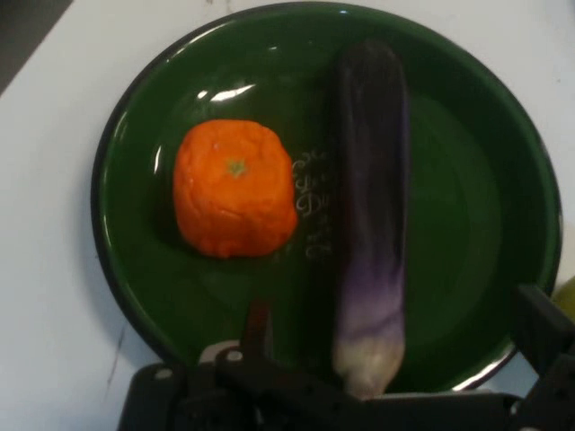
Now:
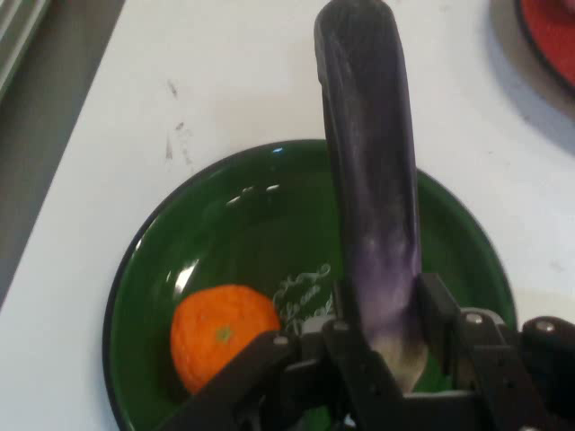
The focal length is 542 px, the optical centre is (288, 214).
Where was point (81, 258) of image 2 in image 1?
[90, 78]
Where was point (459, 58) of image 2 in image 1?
out of view
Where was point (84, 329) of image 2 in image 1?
[77, 149]
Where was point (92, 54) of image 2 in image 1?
out of view
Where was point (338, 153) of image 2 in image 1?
moved
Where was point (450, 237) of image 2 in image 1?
[503, 143]
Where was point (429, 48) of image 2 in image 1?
out of view
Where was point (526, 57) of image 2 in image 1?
out of view
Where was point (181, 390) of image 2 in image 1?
[171, 232]
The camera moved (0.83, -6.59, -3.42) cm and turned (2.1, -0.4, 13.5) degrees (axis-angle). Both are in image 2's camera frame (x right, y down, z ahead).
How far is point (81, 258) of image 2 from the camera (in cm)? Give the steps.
In image 1: (90, 78)
Lens distortion: small
Without the rotation = (90, 78) rotated by (-2.1, 0.4, -13.5) degrees = (72, 148)
Parallax in y = 148 − 258 = -110 px
Pixels from centre = 148 − 214 = -66 px
Depth = (focal length × move down − pixels from centre × move ahead) ÷ parallax = (542 × (-6.59) − (-66) × (-3.42)) ÷ (-110) = (-3571.78 − 225.72) ÷ (-110) = -3797.5 ÷ (-110) = 34.5 cm
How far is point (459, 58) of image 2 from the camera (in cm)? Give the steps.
In image 1: out of view, so can't triangulate
Estimated depth ≈ 40.9 cm
